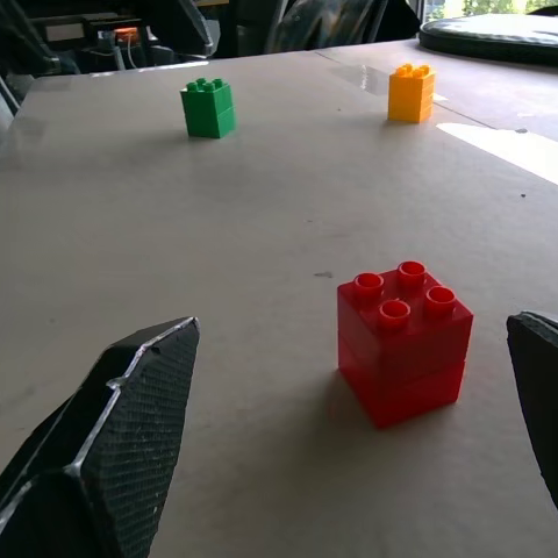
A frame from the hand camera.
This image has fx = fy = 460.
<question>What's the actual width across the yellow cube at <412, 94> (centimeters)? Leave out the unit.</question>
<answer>3.8</answer>
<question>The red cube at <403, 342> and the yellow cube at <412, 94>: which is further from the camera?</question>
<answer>yellow cube</answer>
